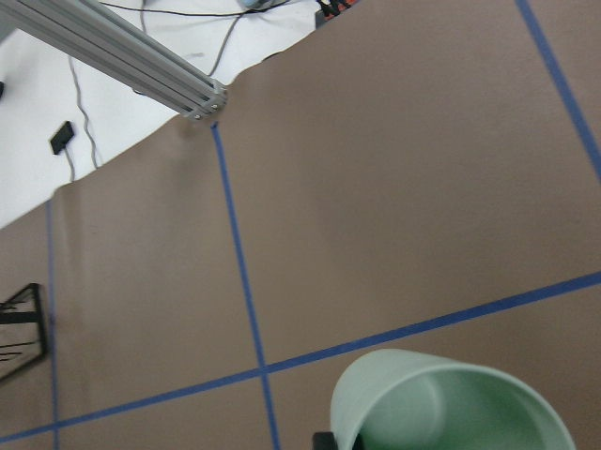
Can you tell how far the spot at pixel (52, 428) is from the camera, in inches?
29.1 in
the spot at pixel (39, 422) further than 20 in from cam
yes
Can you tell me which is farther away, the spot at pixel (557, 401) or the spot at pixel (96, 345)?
the spot at pixel (96, 345)
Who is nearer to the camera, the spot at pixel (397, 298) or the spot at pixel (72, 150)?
the spot at pixel (397, 298)
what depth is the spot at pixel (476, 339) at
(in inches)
16.4 in
